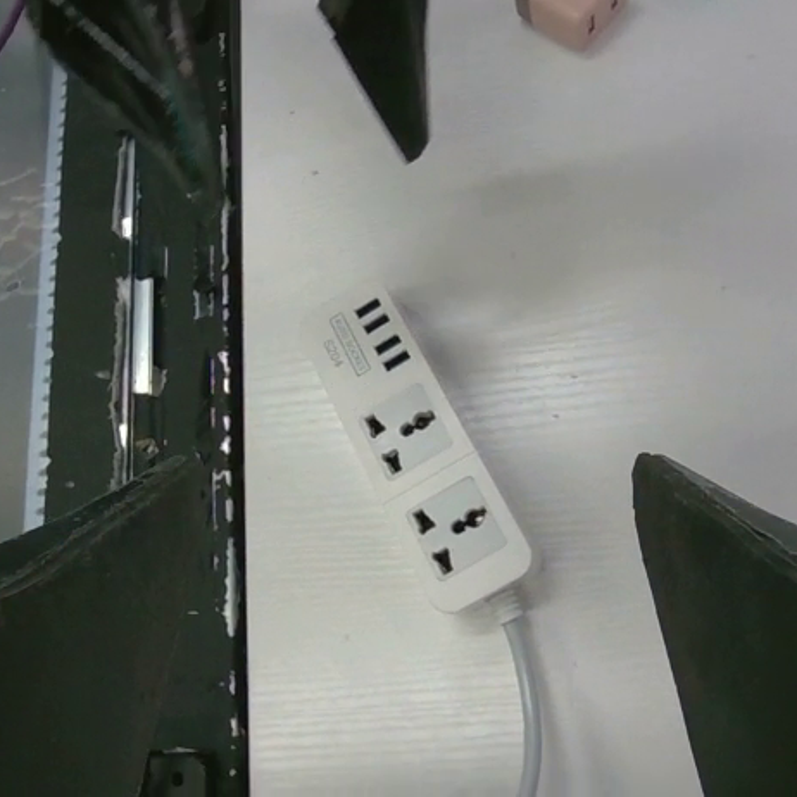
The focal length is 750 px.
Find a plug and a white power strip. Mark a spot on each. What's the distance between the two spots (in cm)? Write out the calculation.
Plug: at (580, 2), depth ≈ 38.1 cm
White power strip: at (449, 513), depth ≈ 32.1 cm
Offset across the image ≈ 26.1 cm
Depth offset = 38.1 − 32.1 = 6.0 cm
Distance = √(offset across the image² + depth offset²) = √(26.1² + 6.0²) = 26.8 cm
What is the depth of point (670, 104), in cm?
37.5
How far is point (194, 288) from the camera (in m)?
0.42
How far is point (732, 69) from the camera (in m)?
0.37
